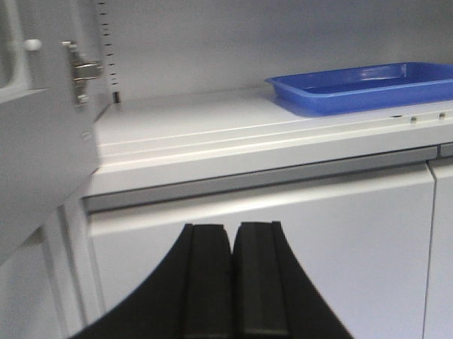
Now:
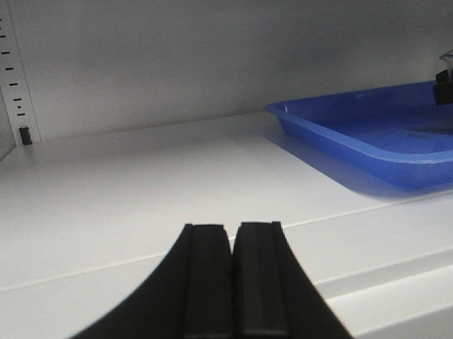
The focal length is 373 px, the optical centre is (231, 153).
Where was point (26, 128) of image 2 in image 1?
[118, 92]
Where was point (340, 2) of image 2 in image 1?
[327, 10]
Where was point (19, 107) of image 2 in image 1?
[114, 78]
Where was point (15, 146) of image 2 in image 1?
[111, 103]
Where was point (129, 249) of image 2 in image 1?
[186, 132]
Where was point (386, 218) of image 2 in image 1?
[304, 122]
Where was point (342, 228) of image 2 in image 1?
[282, 125]
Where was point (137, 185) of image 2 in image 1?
[187, 116]
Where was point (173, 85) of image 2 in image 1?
[209, 66]
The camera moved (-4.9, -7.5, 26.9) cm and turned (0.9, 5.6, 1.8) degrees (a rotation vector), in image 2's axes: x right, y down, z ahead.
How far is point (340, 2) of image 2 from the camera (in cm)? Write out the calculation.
Match in image 1: (327, 10)
Lens distortion: small
With the camera's turn undone = (327, 10) rotated by (-0.9, -5.6, -1.8) degrees = (284, 17)
Shift in x = 284 - 340 = -56 px
Pixels from centre = 284 - 231 = 53 px
Depth = (focal length * move right - pixels from centre * move ahead) / shift = (373 * (-4.9) - 53 * 26.9) / (-56) = (-1827.7 - 1425.7) / (-56) = -3253.4 / (-56) = 58.1 cm
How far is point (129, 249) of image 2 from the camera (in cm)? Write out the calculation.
Match in image 1: (186, 132)
Lens distortion: small
With the camera's turn undone = (186, 132) rotated by (-0.9, -5.6, -1.8) degrees = (148, 140)
Shift in y = 140 - 249 = -109 px
Pixels from centre = 140 - 153 = -13 px
Depth = (focal length * move down - pixels from centre * move ahead) / shift = (373 * (-7.5) - (-13) * 26.9) / (-109) = (-2797.5 - (-349.7)) / (-109) = -2447.8 / (-109) = 22.5 cm
